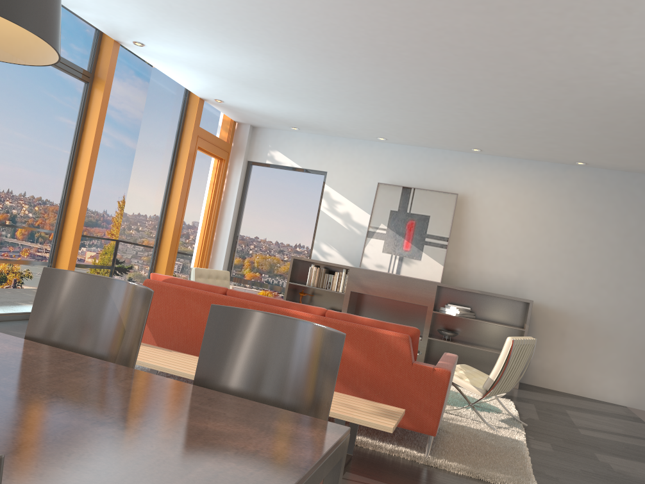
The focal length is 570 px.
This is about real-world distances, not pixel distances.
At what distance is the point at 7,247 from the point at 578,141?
6.43 metres

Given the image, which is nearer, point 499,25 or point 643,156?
point 499,25

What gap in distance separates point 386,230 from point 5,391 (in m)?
7.24

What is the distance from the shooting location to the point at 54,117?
5.89m

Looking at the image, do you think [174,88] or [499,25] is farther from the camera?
[174,88]

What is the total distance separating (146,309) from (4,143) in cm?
430

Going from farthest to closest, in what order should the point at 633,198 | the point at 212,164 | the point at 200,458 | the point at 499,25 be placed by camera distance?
the point at 212,164, the point at 633,198, the point at 499,25, the point at 200,458

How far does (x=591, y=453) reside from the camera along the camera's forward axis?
4768mm

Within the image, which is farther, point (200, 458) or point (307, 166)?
point (307, 166)

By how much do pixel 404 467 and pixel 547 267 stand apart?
5289mm

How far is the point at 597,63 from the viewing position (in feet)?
15.1

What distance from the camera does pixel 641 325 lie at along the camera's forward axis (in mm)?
7637

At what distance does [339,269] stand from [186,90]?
11.3 feet

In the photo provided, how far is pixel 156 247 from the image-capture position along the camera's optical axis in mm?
8060

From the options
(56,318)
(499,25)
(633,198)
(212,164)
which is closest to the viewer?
(56,318)

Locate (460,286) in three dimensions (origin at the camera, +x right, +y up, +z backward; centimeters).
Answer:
(197, -64, -815)

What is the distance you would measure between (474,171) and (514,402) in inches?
137

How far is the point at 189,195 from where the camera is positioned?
8523 millimetres

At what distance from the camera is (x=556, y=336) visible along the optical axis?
791cm

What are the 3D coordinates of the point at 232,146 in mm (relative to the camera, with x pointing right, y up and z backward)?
(-1497, 1587, -9439)

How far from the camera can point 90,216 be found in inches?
263

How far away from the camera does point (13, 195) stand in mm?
5566

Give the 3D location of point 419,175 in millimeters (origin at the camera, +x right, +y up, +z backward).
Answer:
(1474, 1002, -8623)
